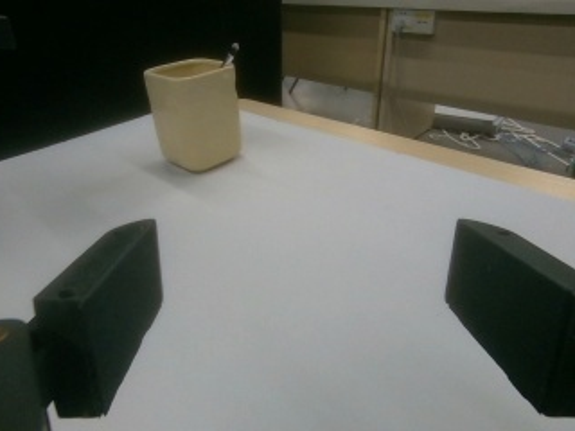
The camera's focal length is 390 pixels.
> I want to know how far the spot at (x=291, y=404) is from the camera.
about 21.0 centimetres
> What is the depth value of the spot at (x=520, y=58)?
about 133.2 centimetres
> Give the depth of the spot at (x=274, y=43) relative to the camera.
about 127.1 centimetres
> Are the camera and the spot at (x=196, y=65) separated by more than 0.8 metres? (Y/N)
N
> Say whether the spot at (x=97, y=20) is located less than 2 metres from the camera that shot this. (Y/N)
Y
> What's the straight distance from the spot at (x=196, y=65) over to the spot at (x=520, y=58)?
about 128.5 centimetres
